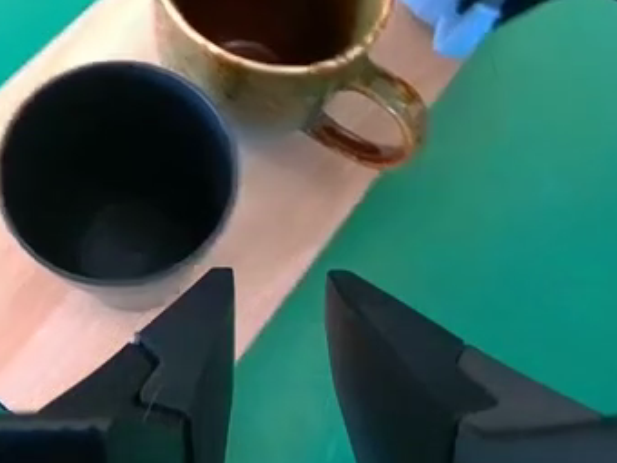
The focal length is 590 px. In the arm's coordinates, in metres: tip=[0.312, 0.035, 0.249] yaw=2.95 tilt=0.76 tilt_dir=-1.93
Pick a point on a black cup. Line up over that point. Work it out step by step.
Black cup: at (117, 195)
Going straight down, the gripper lands at: (180, 388)
Error right in the picture ≈ -0.040 m
Error up in the picture ≈ 0.091 m
Picture right, in the arm's axes = (cos(yaw), sin(yaw)) = (cos(2.95), sin(2.95)) = (-0.982, 0.190)
Picture up, in the arm's axes = (-sin(yaw), cos(yaw)) = (-0.190, -0.982)
Move = error right * picture right + error up * picture up = -0.040 * (-0.982, 0.190) + 0.091 * (-0.190, -0.982) = (0.022, -0.097) m
Goal = tip + move = (0.312, 0.035) + (0.022, -0.097) = (0.334, -0.062) m
Distance to move = sqrt(0.022^2 + (-0.097)^2) = 0.099 m
Lined up to begin with (within 0.02 m)? 0.099 >= 0.02, so no
